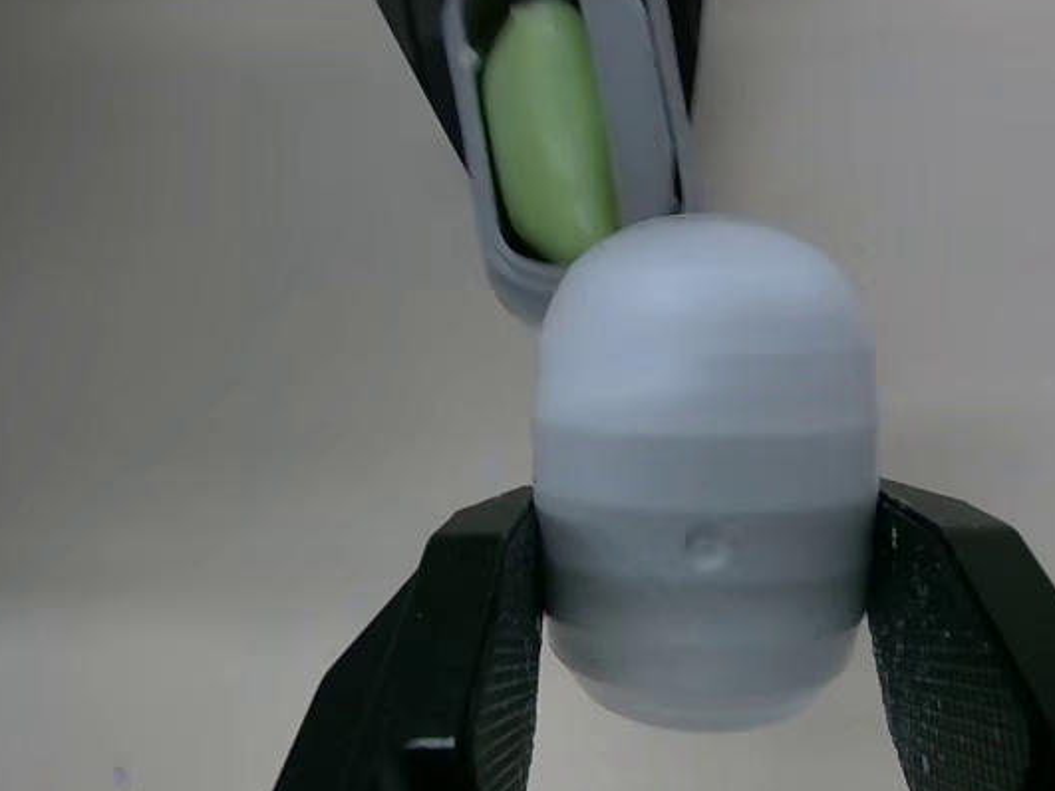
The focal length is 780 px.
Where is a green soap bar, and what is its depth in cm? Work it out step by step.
Location: (545, 112)
Endpoints: (489, 140), (602, 121)
Apparent size = sqrt((602 - 489)^2 + (140 - 121)^2) = 115 px
Actual size: about 2.0 cm
Distance = focal length * actual size / apparent size = 780 * 2.0 / 115 = 13.6 cm
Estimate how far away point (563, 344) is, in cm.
8.9
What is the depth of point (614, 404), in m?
0.083
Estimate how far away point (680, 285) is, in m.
0.084
